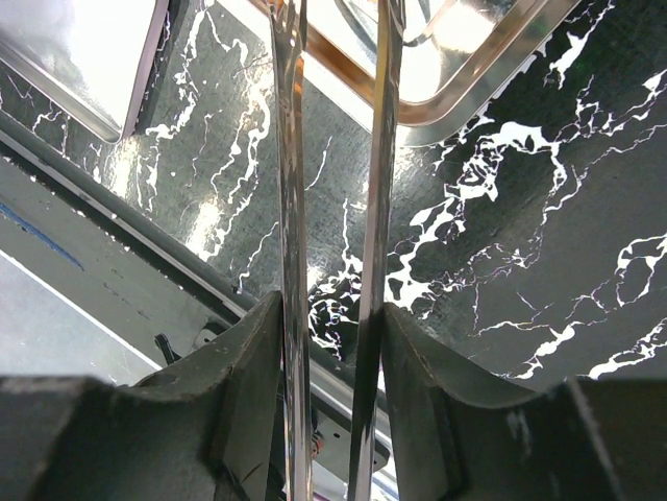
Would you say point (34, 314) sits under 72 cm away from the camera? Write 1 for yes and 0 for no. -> 1
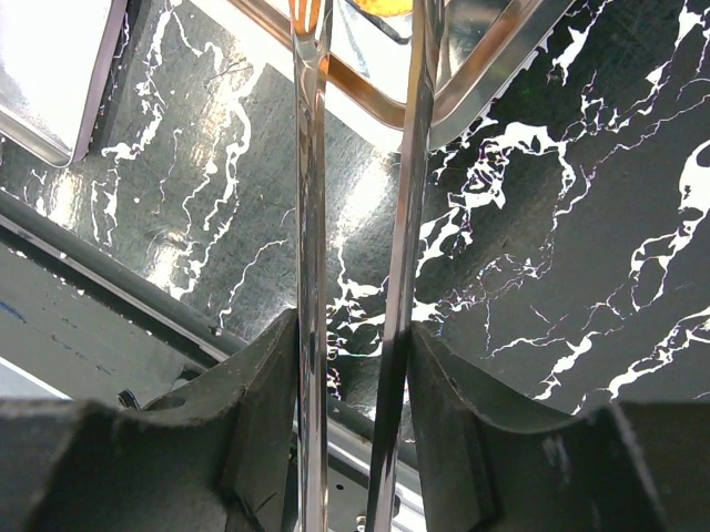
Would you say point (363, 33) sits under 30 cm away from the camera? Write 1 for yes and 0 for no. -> 1
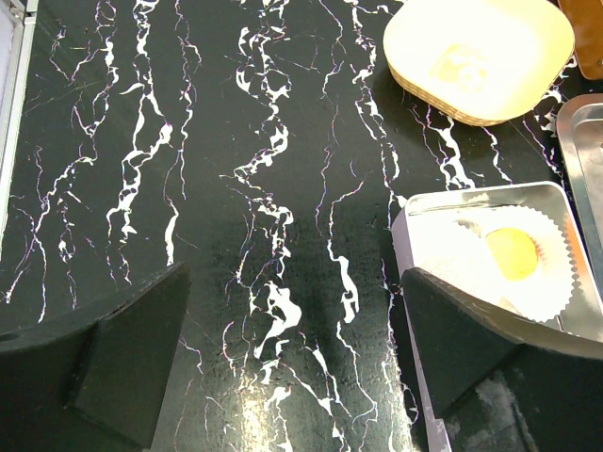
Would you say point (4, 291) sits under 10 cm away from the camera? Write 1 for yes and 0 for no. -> 0
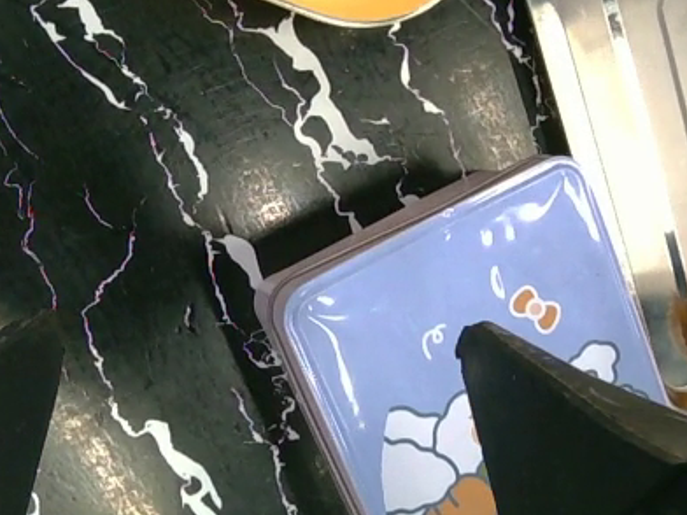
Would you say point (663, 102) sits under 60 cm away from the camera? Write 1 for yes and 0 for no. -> 1
